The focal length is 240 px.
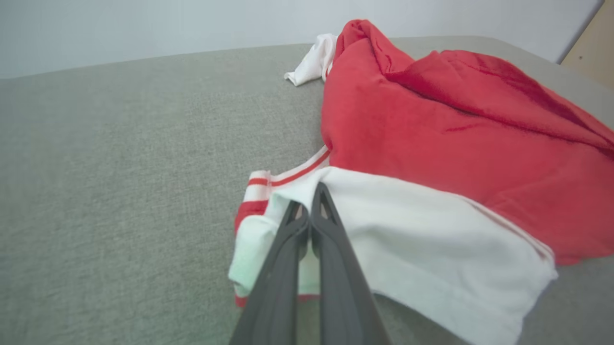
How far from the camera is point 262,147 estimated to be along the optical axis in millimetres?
181

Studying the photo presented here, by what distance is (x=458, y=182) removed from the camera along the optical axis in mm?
166

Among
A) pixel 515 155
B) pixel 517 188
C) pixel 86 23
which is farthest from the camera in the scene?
pixel 86 23

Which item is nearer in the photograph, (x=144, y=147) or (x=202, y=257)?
(x=202, y=257)

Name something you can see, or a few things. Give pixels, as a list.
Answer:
- white sleeve (431, 239)

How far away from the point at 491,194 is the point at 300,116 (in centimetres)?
16.1

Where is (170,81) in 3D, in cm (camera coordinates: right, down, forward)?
(-14.7, -11.0, 24.4)

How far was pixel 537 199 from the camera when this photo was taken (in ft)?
0.53

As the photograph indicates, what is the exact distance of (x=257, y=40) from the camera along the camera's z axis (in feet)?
1.63

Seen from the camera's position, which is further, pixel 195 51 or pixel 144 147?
pixel 195 51

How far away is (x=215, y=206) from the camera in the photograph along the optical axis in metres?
0.14

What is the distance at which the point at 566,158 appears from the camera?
0.626ft

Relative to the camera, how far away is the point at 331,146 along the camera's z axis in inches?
6.08

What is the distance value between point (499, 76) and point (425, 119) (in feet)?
0.42

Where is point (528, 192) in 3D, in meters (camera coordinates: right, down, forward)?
(0.161, 0.007, 0.163)

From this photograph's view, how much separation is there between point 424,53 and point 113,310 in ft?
1.42

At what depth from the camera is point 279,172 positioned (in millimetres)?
167

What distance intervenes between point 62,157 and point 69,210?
0.06m
